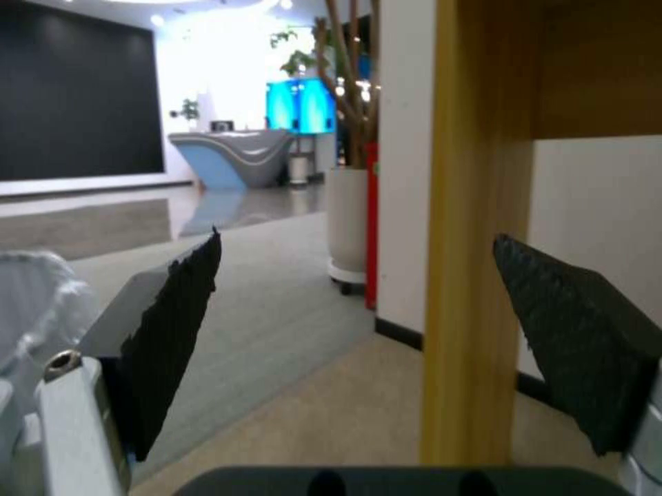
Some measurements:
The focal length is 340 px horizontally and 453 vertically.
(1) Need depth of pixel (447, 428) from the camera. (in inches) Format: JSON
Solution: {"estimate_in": 23.1}
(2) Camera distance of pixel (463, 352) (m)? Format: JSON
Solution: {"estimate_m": 0.592}
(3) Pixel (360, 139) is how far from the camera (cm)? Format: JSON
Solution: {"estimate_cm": 164.8}
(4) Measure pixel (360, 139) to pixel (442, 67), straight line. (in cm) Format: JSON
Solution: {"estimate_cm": 125.2}
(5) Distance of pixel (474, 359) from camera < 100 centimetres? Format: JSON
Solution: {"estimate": true}
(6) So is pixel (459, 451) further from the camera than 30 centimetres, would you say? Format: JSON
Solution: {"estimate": true}
